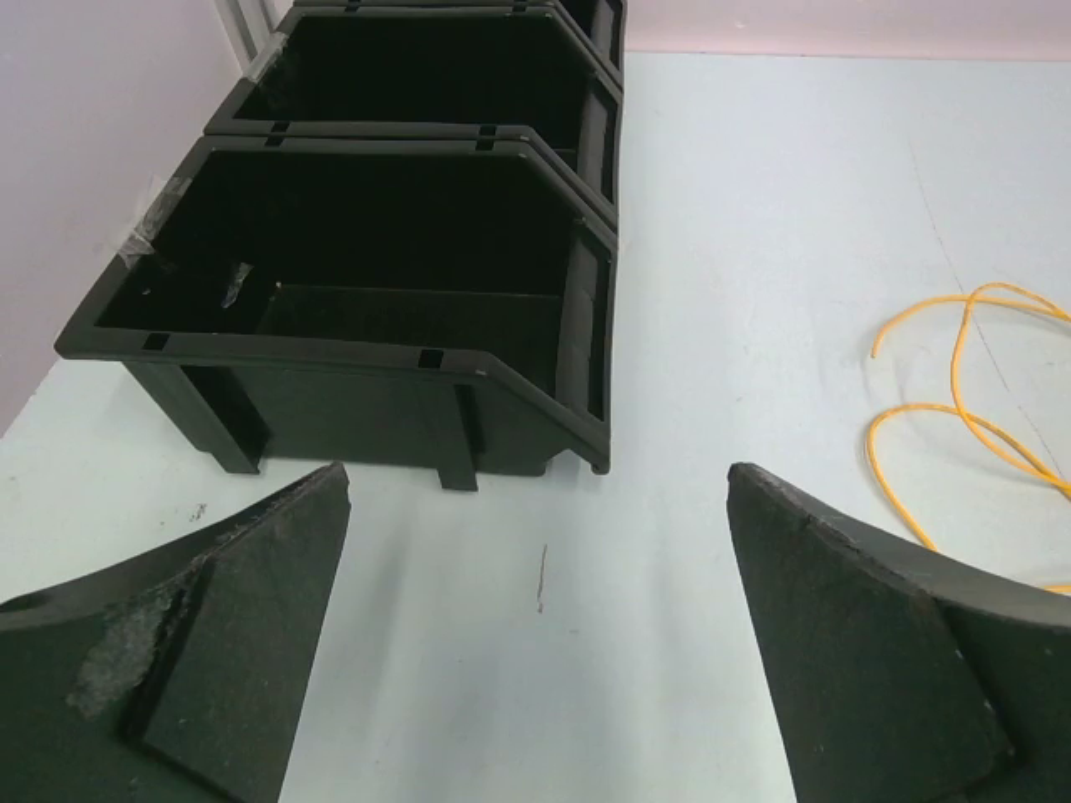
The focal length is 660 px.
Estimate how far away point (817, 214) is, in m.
0.36
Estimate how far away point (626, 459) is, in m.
0.27
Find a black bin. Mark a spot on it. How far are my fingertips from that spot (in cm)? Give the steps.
Where the fingertips would meet: pixel (533, 484), depth ~ 14.9 cm
Black bin: pixel (325, 300), depth ~ 32.3 cm
Forward = object depth - fingertip depth = 32.3 - 14.9 = 17.4 cm
Right of the fingertips ~ -10.5 cm
Down from the fingertips ~ -7.0 cm
Straight-line distance = sqrt(forward**2 + right**2 + down**2) = sqrt(17.4**2 + (-10.5)**2 + (-7.0)**2) = 21.5 cm
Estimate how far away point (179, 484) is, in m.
0.27
